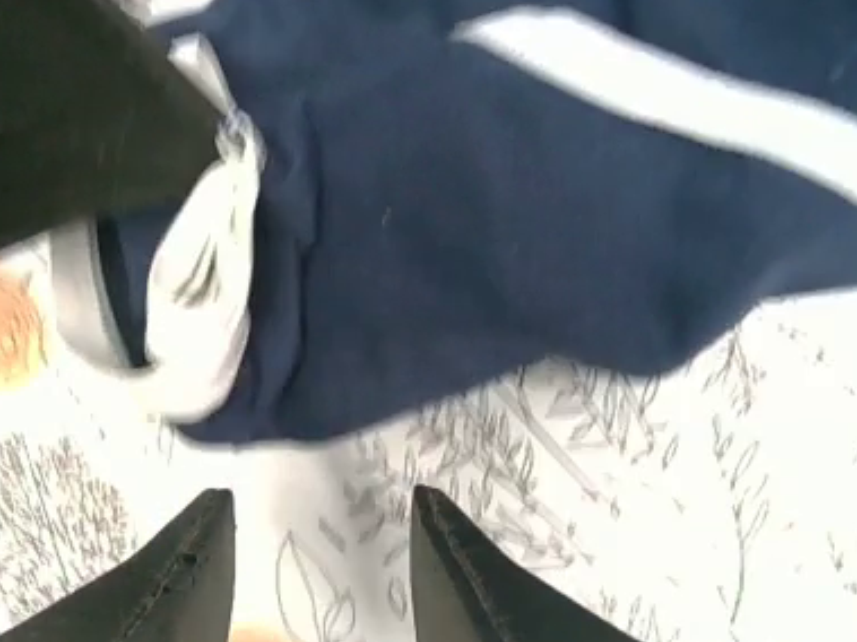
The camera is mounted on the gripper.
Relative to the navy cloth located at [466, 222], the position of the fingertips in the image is lower.
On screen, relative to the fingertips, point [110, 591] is lower.
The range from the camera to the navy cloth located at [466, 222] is 6.0 inches.
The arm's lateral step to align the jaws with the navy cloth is 1.0 inches right.
